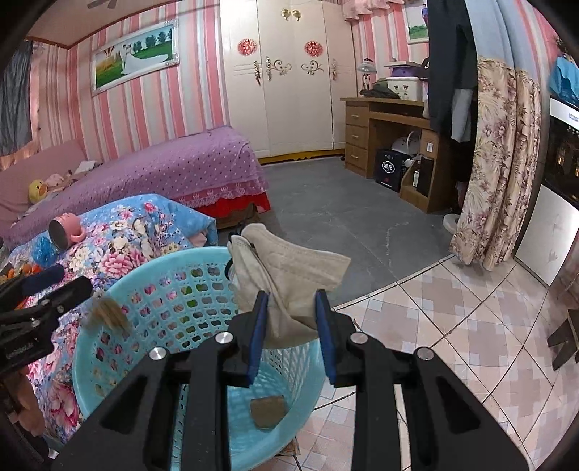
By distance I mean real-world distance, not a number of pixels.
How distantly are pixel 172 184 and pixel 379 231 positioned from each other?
1120 mm

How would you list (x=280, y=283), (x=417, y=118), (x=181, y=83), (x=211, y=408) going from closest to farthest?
(x=211, y=408) < (x=280, y=283) < (x=417, y=118) < (x=181, y=83)

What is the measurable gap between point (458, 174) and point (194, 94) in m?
2.97

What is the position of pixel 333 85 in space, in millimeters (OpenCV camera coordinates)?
(520, -1810, 2174)

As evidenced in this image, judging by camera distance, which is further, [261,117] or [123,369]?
[261,117]

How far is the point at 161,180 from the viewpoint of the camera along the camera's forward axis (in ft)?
3.04

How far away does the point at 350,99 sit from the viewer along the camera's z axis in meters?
1.70

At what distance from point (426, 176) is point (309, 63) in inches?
73.00

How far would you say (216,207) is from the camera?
109.4 cm

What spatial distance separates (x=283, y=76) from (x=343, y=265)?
2571 mm

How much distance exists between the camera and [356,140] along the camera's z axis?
1.88m

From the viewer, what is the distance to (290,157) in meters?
2.49

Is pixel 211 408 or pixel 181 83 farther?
pixel 181 83

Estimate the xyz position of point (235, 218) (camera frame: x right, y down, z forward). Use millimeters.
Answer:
(-301, -106, 1200)

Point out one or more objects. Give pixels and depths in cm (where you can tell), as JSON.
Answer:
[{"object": "beige face mask", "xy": [286, 275], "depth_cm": 12.4}, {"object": "flowered curtain", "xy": [495, 163]}, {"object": "blurred brown paper scrap", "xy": [108, 313], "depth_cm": 18.2}]

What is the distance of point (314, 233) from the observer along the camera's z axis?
120.7 cm

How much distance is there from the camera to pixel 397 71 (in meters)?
1.38

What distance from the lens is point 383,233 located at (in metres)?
1.16
